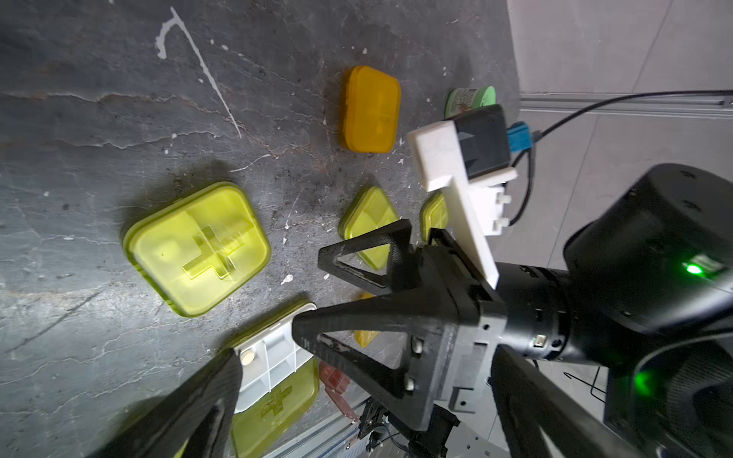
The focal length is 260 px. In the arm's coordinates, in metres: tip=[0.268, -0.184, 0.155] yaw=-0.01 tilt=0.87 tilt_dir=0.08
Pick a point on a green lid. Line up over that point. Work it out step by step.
Green lid: pixel (370, 213)
Where the gripper would land: (223, 250)
Offset right in the picture ≈ 0.149 m
Offset up in the picture ≈ -0.021 m, after correcting for the viewing angle (in raw pixels, the point is above the landing spot)
Picture right, in the arm's axes = (cos(yaw), sin(yaw)) = (cos(-0.01), sin(-0.01)) = (1.000, -0.010)
Picture up, in the arm's axes = (-sin(yaw), cos(yaw)) = (0.010, 1.000)
Move = offset right × picture right + offset up × picture up = 0.149 × (1.000, -0.010) + (-0.021) × (0.010, 1.000) = (0.149, -0.022) m
New position = tip + move = (0.268, -0.184) + (0.149, -0.022) = (0.417, -0.206) m
Distance to move = √(0.149² + (-0.022)²) = 0.151 m
Lined up before the move (within 0.02 m)? 0.151 ≥ 0.02, so no
